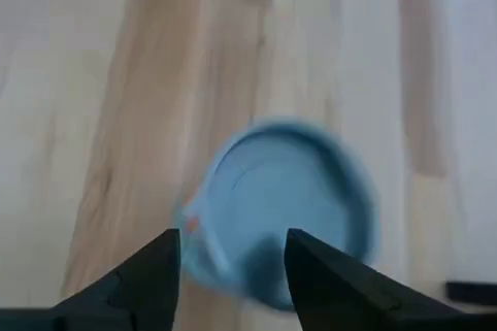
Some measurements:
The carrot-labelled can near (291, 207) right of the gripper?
Yes.
